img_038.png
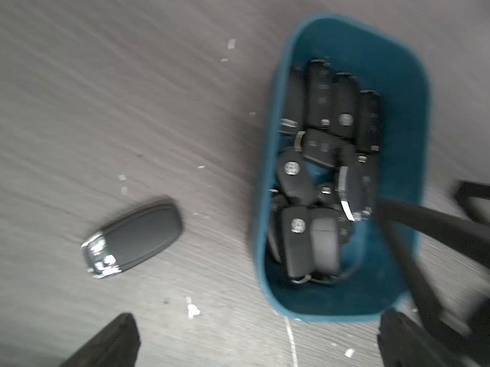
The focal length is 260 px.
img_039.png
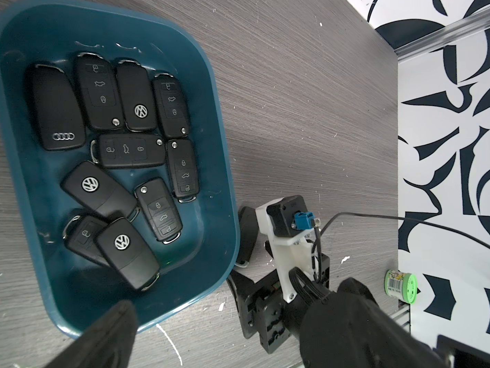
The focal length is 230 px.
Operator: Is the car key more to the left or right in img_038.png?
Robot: right
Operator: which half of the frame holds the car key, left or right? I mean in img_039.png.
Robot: left
